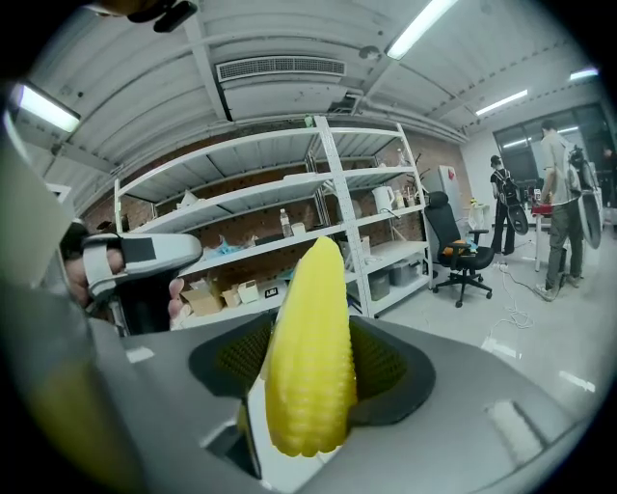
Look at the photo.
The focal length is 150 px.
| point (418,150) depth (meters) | 2.00 |
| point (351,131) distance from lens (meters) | 1.07 |
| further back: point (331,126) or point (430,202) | point (331,126) |
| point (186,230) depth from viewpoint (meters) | 1.36 |
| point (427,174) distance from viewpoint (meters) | 1.56 |
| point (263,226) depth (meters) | 1.59 |
